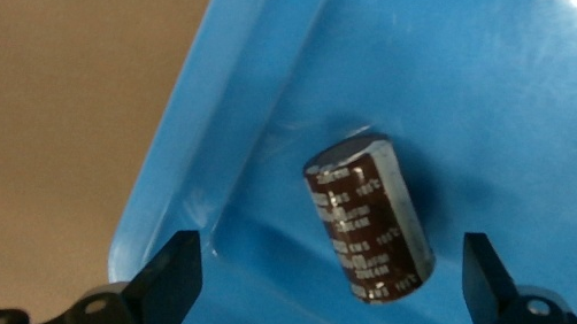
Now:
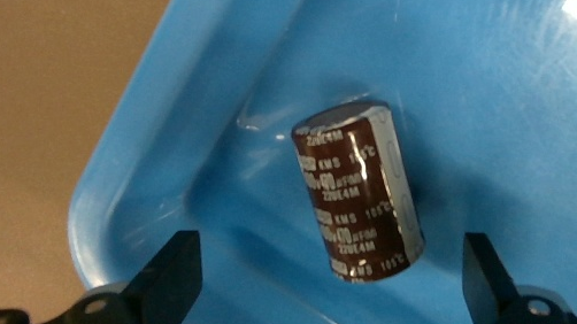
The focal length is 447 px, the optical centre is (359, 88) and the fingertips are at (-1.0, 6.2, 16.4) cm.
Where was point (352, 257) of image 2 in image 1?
[369, 281]
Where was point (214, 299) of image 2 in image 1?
out of view
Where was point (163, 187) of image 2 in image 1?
[191, 228]
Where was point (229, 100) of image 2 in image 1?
[245, 141]
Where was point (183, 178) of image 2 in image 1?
[209, 218]
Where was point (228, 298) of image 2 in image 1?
[255, 321]
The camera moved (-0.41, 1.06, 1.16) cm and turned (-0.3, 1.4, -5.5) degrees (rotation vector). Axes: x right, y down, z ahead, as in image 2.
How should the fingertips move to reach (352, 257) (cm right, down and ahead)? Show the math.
Match in image 1: (369, 281)
Lens distortion: small
Without the rotation = (369, 281) rotated by (0.3, -1.4, 5.5) degrees = (340, 278)
Disparity in y = 278 − 257 = 21 px
Pixels from centre = 278 − 88 = 190 px
Depth = (focal length × move down − pixels from centre × move ahead) / disparity = (447 × 1.06 − 190 × 1.16) / 21 = (473.82 − 220.4) / 21 = 253.42 / 21 = 12.1 cm
Right of the camera = (x − centre x) × depth / focal length = (352 − 359) × 12.1 / 447 = -0.2 cm
Down from the camera = (y − centre y) × depth / focal length = (257 − 88) × 12.1 / 447 = 4.6 cm
From the fingertips = (right, down, depth) − fingertips = (-0.2, 4.6, 12.1) − (-1.0, 6.2, 16.4) = (0.8, -1.6, -4.3) cm
Is that point where the fingertips would close? no
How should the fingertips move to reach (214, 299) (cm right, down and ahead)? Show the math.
Match in image 1: out of view, so can't triangulate
Estimated depth ≈ 15.0 cm
Right of the camera = (x − centre x) × depth / focal length = (214 − 359) × 15.0 / 447 = -4.9 cm
Down from the camera = (y − centre y) × depth / focal length = (299 − 88) × 15.0 / 447 = 7.1 cm
From the fingertips = (right, down, depth) − fingertips = (-4.9, 7.1, 15.0) − (-1.0, 6.2, 16.4) = (-3.9, 0.9, -1.4) cm
Is that point where the fingertips would close? maybe
